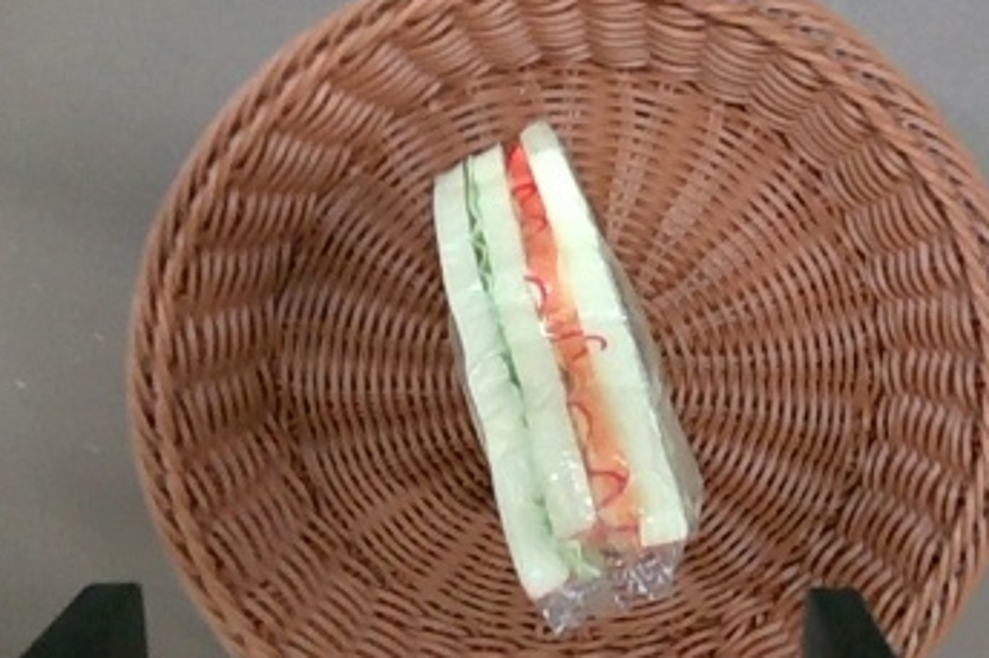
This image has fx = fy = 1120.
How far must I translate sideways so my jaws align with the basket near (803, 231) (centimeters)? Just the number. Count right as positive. +9.7
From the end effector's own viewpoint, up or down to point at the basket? up
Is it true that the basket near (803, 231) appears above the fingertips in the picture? yes
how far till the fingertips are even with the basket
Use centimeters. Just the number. 23.6
